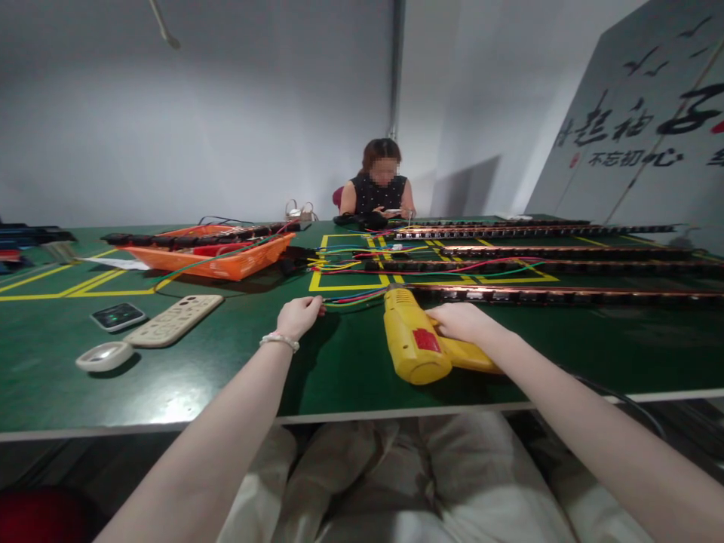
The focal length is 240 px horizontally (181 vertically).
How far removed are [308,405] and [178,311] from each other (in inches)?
14.16

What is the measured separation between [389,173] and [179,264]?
3.400 ft

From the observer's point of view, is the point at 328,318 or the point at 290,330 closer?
the point at 290,330

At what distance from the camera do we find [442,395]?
11.85 inches

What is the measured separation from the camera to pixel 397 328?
0.343 metres

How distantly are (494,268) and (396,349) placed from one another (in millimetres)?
470

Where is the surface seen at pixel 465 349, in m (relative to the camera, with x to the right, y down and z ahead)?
(0.137, 0.137, 0.319)

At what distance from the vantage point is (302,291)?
56.6 cm

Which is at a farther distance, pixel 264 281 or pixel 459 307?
pixel 264 281

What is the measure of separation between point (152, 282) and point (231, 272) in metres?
0.214

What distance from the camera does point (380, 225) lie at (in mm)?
1070

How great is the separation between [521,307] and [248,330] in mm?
527

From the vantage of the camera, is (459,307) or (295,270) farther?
(295,270)

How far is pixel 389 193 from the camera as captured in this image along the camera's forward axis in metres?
1.351

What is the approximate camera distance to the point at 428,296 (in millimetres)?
509

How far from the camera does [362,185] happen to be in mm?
1323

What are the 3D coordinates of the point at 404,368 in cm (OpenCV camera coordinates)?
(5.2, 15.8, 29.5)

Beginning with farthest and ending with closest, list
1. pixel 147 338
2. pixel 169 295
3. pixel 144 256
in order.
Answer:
pixel 144 256
pixel 169 295
pixel 147 338

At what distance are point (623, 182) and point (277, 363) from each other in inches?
64.43

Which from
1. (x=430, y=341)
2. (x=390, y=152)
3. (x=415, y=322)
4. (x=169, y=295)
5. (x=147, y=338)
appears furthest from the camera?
(x=390, y=152)

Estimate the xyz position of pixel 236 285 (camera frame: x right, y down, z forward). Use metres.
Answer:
(-0.309, 0.045, 0.598)

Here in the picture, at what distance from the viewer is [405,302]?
40.8cm

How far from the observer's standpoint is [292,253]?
0.716m
